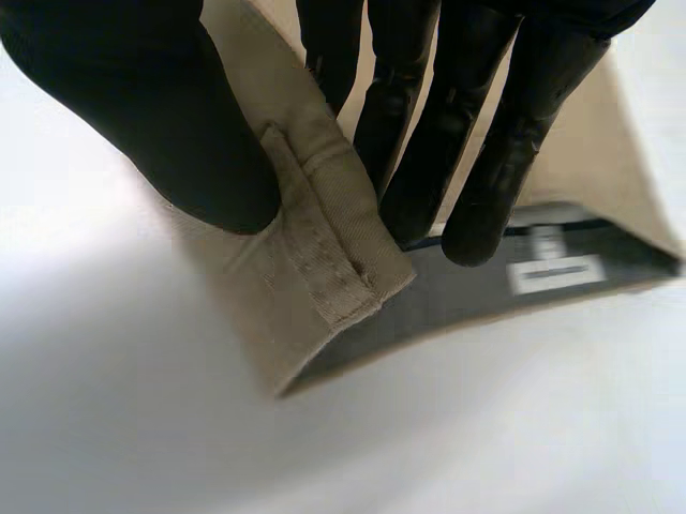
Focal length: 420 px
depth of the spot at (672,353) Approximately 0.399 m
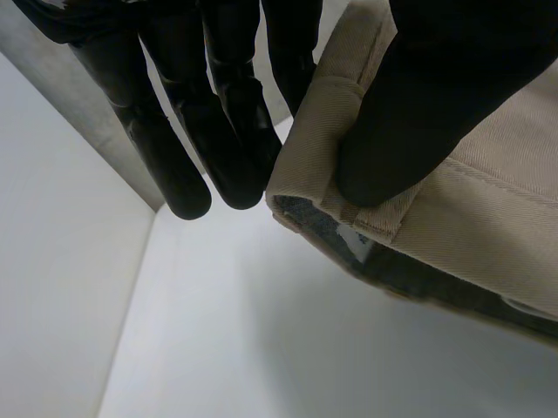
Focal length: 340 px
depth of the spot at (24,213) Approximately 0.341 m
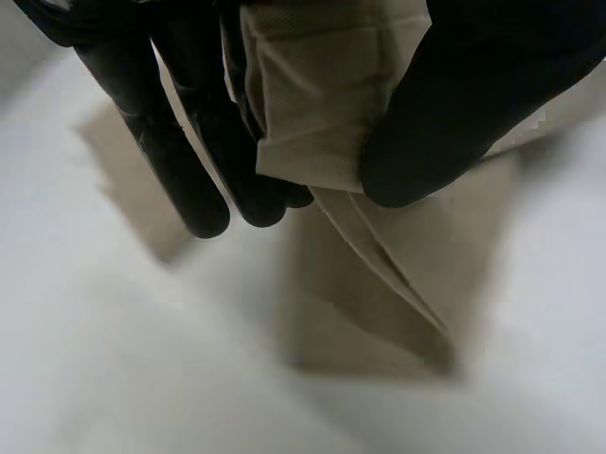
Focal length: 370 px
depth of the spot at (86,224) Approximately 0.370 m
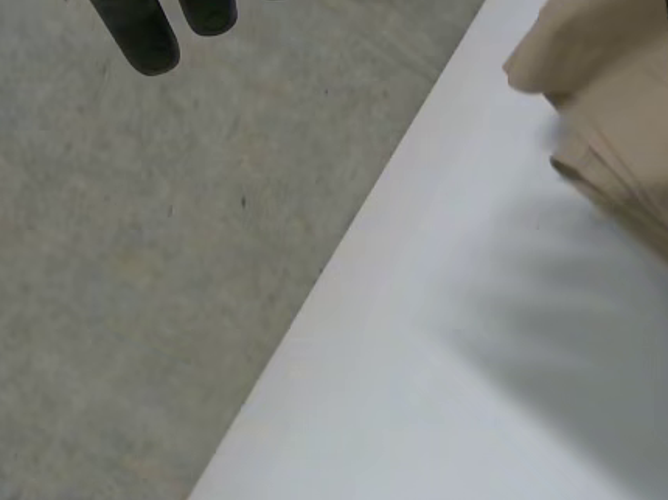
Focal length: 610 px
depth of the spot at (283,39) Approximately 0.568 m
